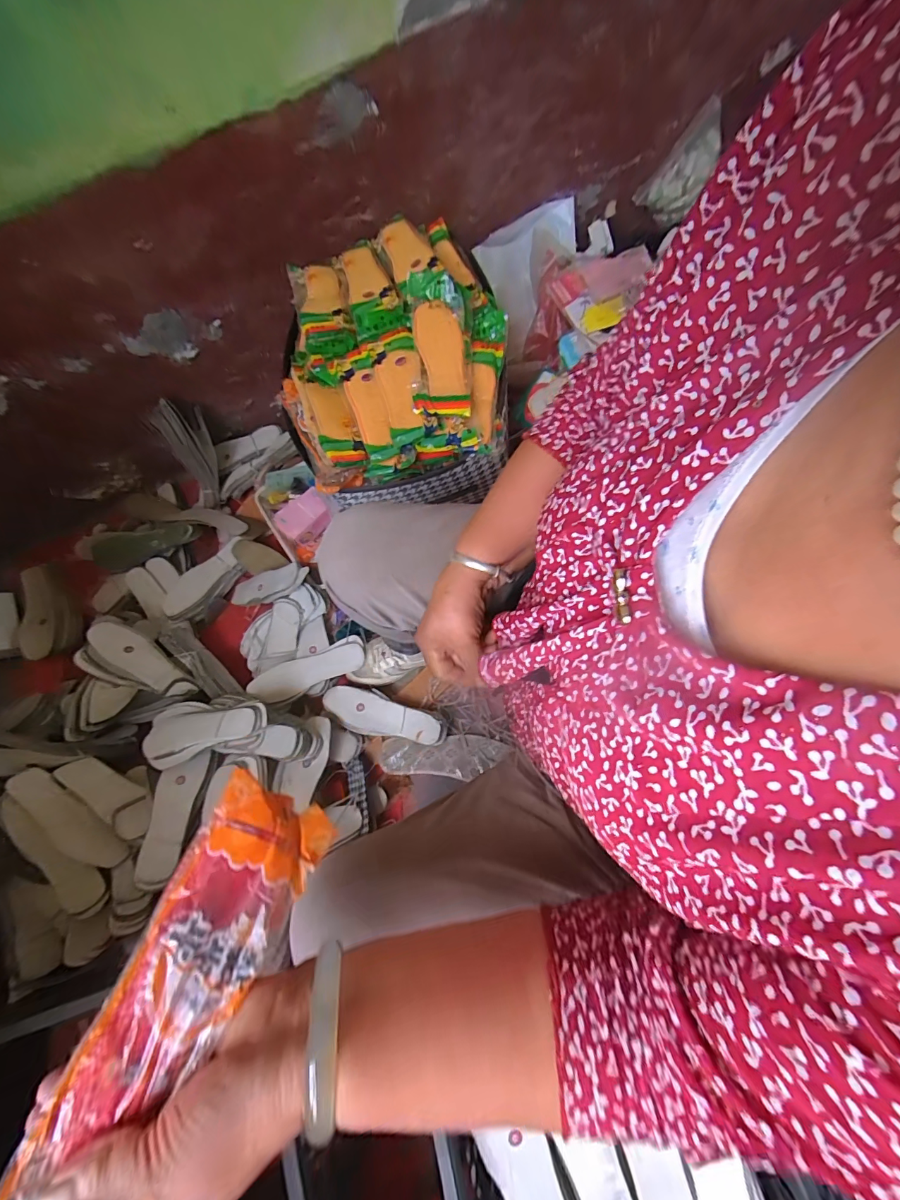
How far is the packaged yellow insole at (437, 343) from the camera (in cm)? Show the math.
Opposite edges: (429, 267), (456, 418)
True size ≈ 21.5 cm
Size in the image = √((456 - 429)² + (418 - 267)²) = 153 px
Focal length ≈ 420 px
Distance from the camera = focal length · true size / size in the image = 420 · 21.5 / 153 = 59.0 cm
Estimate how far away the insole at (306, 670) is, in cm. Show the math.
Opposite edges: (247, 692), (364, 646)
True size ≈ 24.7 cm
Size in the image = √((364 - 247)² + (692 - 646)²) = 126 px
Distance from the camera = focal length · true size / size in the image = 420 · 24.7 / 126 = 82.3 cm
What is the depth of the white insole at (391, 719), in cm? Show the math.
Opposite edges: (322, 701), (445, 734)
True size ≈ 23.8 cm
Size in the image = √((445 - 322)² + (734 - 701)²) = 127 px
Distance from the camera = focal length · true size / size in the image = 420 · 23.8 / 127 = 78.7 cm
